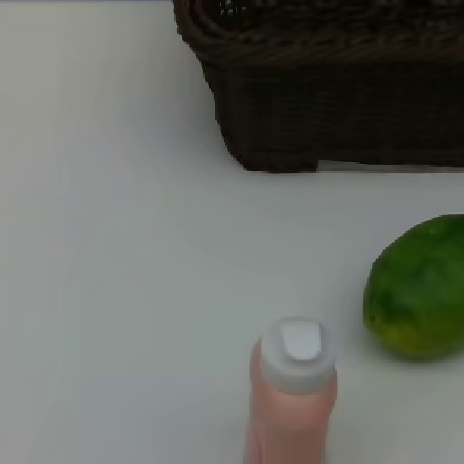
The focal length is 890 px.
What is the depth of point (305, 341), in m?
0.317
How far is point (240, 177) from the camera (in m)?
0.543
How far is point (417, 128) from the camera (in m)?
0.508
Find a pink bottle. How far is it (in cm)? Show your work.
Pixel: (292, 425)
Edges: (249, 420), (328, 424)
Size in pixels = sqrt((328 - 249)^2 + (424 - 420)^2) = 79 px
Actual size ≈ 3.2 cm
Distance from the camera = focal length * actual size / size in pixels = 890 * 3.2 / 79 = 36.1 cm
